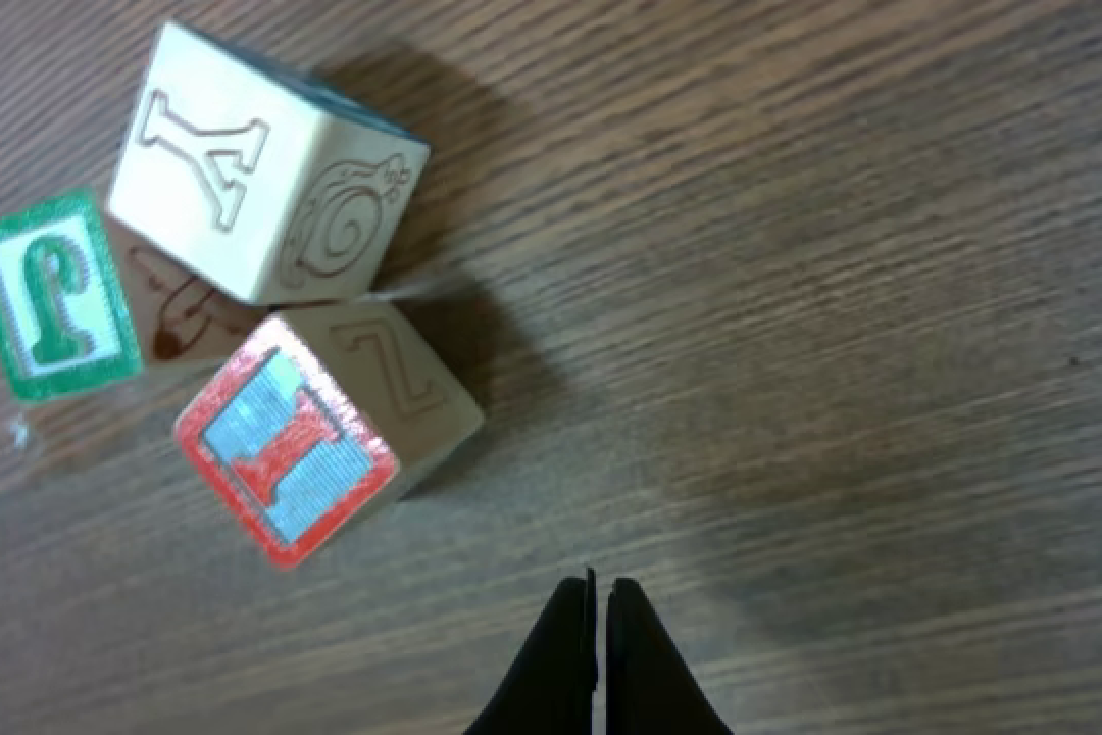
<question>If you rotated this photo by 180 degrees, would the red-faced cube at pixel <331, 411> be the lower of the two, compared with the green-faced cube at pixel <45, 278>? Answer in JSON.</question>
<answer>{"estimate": "no"}</answer>
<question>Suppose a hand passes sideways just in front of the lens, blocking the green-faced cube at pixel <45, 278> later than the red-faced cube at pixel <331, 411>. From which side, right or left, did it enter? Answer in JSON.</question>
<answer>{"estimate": "right"}</answer>
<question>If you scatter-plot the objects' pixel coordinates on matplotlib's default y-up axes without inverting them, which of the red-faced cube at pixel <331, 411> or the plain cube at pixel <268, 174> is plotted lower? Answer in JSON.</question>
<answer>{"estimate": "the plain cube"}</answer>
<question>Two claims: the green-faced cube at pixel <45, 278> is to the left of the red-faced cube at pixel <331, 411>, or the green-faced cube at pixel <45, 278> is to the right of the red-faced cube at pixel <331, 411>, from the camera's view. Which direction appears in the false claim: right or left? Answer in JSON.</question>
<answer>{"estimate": "right"}</answer>
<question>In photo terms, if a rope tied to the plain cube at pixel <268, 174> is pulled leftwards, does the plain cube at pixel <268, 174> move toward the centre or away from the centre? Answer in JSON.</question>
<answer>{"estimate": "away from the centre"}</answer>
